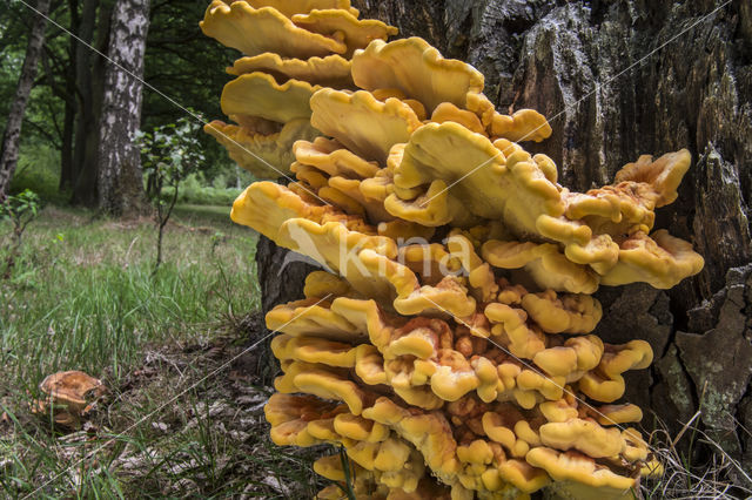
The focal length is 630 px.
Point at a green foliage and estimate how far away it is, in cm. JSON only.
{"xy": [168, 167], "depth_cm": 300.0}
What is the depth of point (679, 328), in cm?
129.0
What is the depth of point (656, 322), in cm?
128.7
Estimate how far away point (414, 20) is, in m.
1.590
